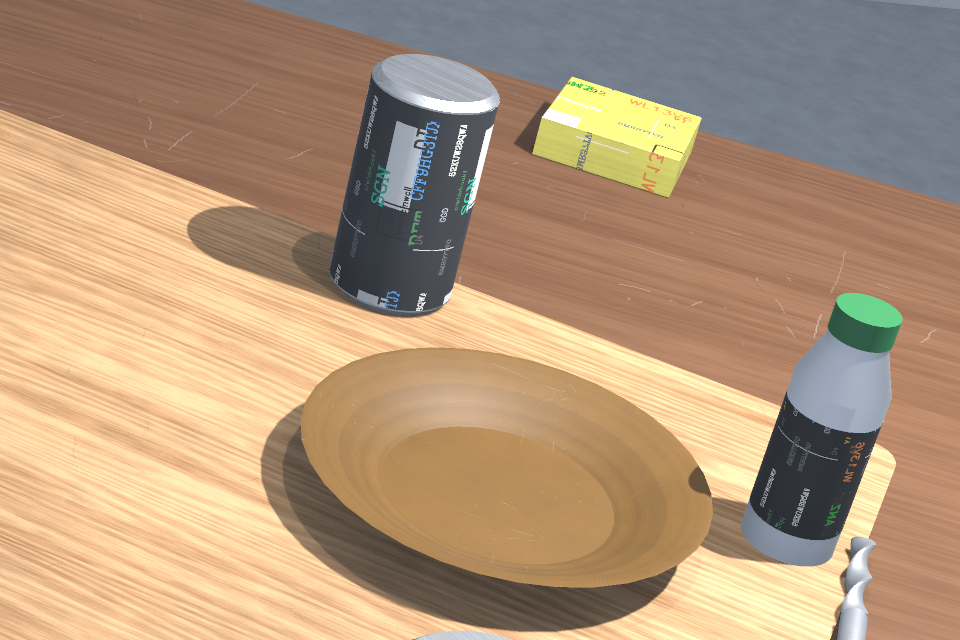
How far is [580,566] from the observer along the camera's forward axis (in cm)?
86.5

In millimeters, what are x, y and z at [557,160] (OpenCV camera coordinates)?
(49, -101, 1271)

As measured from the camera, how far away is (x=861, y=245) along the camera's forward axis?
1.267m

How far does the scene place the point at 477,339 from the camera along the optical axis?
3.412 feet

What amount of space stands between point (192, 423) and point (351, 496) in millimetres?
99

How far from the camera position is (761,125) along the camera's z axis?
160.06 inches

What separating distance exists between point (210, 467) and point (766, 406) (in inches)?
12.43

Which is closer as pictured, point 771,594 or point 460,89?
point 771,594

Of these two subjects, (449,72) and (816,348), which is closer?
(816,348)

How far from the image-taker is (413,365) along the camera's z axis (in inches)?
37.84

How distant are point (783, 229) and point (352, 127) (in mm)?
277

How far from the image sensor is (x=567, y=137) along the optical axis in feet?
4.142

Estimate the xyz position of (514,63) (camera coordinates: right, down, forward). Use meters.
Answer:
(0.070, -0.518, 4.055)

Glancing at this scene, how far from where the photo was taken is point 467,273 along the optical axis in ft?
3.632

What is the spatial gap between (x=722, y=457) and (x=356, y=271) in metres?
0.210

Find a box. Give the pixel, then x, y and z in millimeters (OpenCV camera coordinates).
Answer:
(617, 136), at (86, -115, 1260)

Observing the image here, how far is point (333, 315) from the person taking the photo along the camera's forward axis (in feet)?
3.371

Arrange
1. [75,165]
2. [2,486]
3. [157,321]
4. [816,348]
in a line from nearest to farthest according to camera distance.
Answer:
[2,486], [816,348], [157,321], [75,165]
